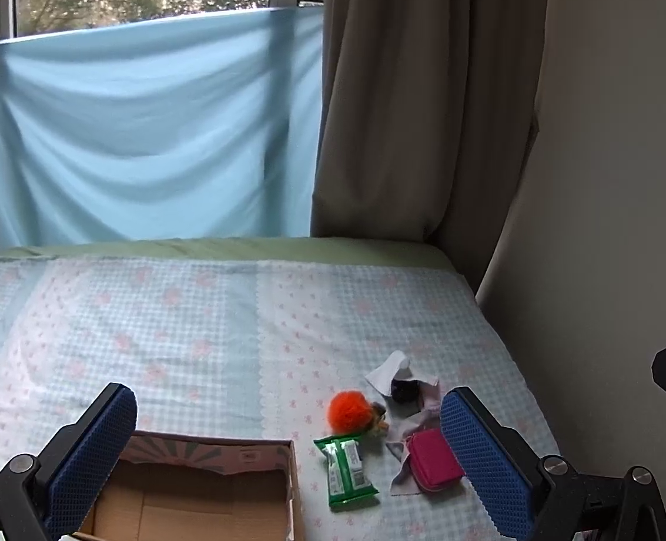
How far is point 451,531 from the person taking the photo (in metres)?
0.43

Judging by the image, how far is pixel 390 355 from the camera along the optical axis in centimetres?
68.9

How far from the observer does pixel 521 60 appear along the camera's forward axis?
726 millimetres

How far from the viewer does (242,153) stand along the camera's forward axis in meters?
1.04

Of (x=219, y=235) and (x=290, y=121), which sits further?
(x=219, y=235)

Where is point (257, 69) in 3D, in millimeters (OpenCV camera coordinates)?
(-197, -572, 895)

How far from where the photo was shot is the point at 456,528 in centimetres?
42.8

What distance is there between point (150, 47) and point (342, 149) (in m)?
0.62

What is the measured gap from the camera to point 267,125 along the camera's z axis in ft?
3.30

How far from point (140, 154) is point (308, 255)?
61.4cm

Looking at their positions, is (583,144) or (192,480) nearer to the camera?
(192,480)

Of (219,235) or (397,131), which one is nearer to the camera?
(397,131)

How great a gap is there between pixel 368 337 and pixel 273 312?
0.21 metres

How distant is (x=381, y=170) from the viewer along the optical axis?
2.959 ft

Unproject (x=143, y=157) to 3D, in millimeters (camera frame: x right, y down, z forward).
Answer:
(-574, -358, 967)

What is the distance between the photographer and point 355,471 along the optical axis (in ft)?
1.56

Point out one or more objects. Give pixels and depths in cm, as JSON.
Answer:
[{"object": "green wipes packet", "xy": [345, 471], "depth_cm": 47.3}, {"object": "open empty cardboard box", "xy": [196, 506], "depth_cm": 41.8}, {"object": "orange pompom keychain", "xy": [351, 411], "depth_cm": 53.3}, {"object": "pink pouch", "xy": [434, 460], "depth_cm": 49.5}, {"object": "bed", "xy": [172, 337], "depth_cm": 66.7}]

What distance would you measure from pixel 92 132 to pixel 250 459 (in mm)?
1024
